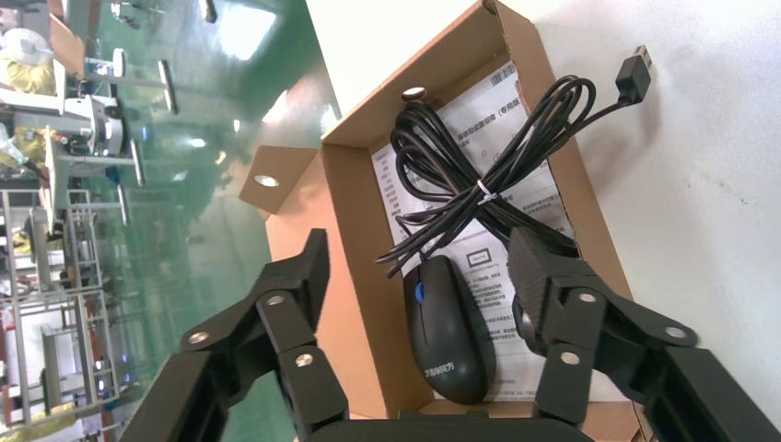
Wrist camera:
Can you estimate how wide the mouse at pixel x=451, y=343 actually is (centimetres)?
5.7 centimeters.

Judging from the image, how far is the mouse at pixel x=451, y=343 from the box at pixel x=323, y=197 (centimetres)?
16.4 centimeters.

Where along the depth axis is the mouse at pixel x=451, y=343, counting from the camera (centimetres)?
27.7 centimeters.

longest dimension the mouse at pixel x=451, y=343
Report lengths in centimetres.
10.7 centimeters.

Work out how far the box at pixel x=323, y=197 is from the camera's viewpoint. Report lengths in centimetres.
35.2 centimeters.

